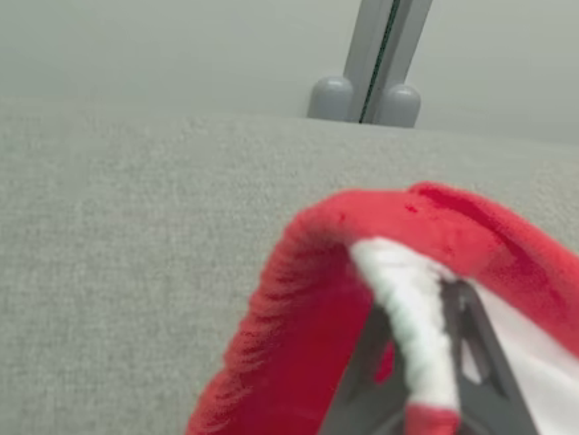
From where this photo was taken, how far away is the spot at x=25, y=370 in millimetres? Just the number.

194

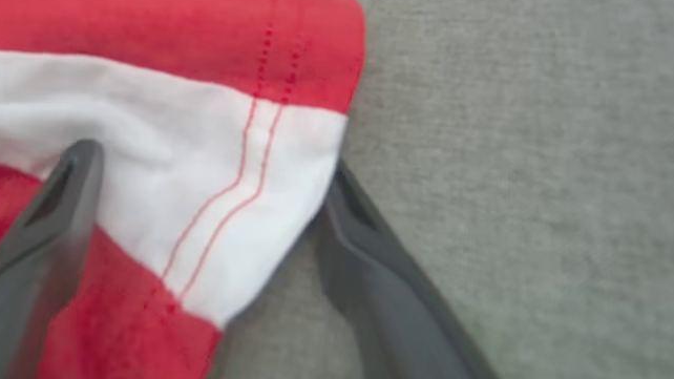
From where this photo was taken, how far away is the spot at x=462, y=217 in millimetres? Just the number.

99

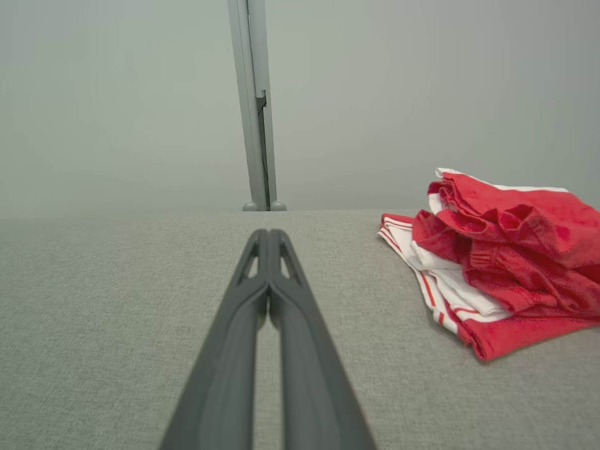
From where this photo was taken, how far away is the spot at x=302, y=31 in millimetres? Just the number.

585

